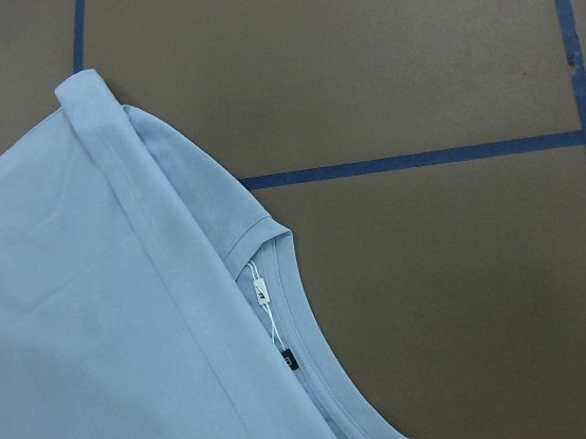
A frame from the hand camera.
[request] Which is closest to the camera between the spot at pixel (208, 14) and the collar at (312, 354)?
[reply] the collar at (312, 354)
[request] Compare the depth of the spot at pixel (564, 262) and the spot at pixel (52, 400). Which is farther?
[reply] the spot at pixel (52, 400)
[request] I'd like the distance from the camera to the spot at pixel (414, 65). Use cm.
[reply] approx. 36.2cm
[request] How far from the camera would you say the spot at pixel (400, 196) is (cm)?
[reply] approx. 34.5cm
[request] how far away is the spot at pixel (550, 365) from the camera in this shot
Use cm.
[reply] approx. 30.2cm
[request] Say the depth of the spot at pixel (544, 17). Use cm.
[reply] approx. 34.6cm
